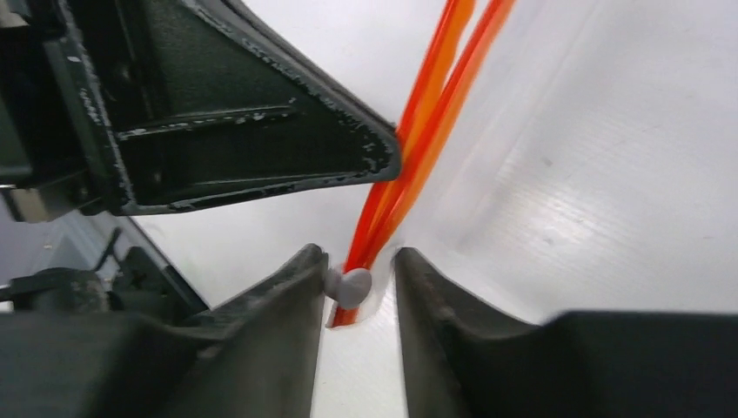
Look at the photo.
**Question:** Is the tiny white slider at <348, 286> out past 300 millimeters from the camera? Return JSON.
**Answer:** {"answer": false}

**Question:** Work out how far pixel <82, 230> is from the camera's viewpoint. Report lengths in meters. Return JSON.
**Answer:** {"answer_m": 0.542}

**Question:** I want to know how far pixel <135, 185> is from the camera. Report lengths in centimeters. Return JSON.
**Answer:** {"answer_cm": 10.9}

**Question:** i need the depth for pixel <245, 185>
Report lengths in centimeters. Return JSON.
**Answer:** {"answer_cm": 11.9}

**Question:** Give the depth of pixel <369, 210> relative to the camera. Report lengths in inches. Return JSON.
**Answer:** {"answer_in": 5.1}

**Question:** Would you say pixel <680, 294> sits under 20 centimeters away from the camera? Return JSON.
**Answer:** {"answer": false}

